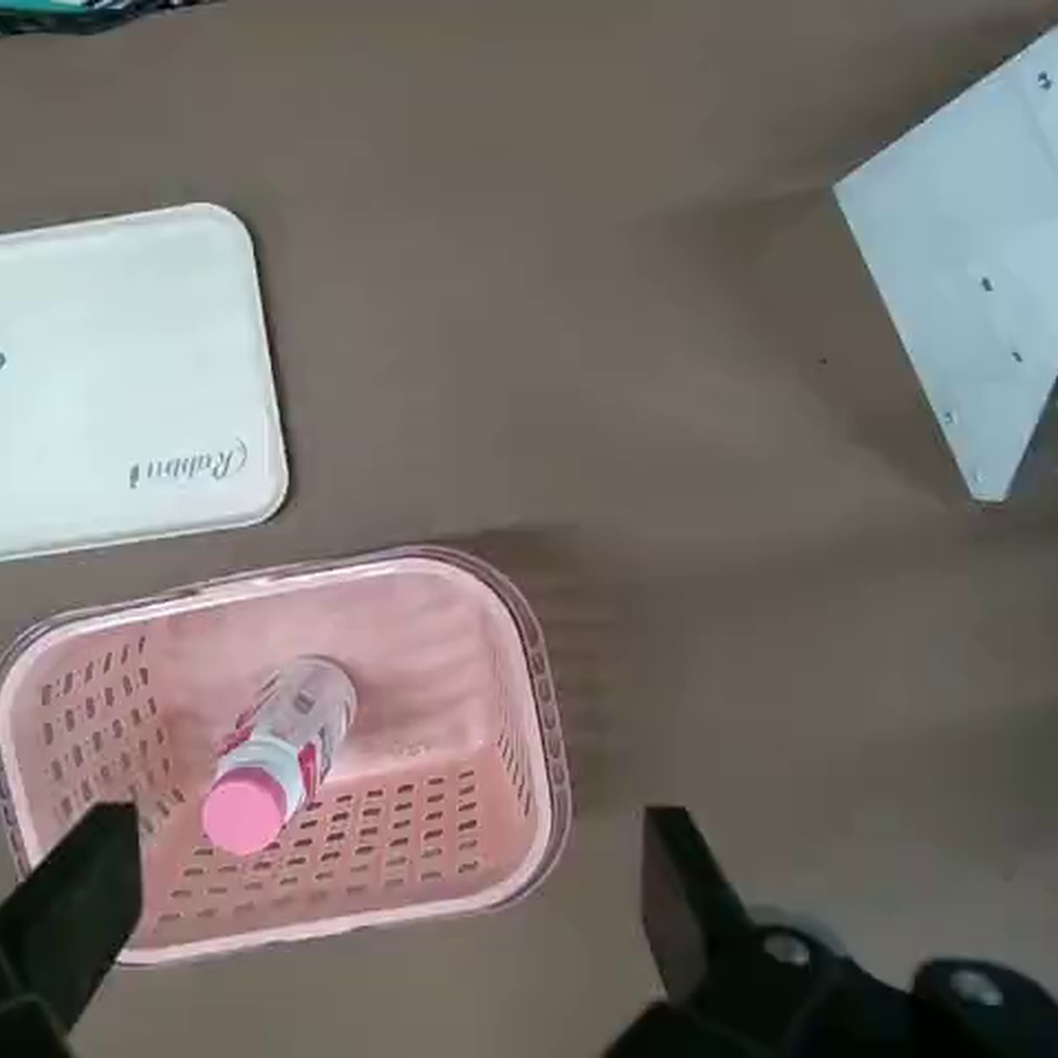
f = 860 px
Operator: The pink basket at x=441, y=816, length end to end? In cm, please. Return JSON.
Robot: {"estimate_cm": 29.6}
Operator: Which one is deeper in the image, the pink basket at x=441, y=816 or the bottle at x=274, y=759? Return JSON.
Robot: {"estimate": "pink basket"}
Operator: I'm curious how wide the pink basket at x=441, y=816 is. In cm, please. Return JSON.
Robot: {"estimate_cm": 20.0}
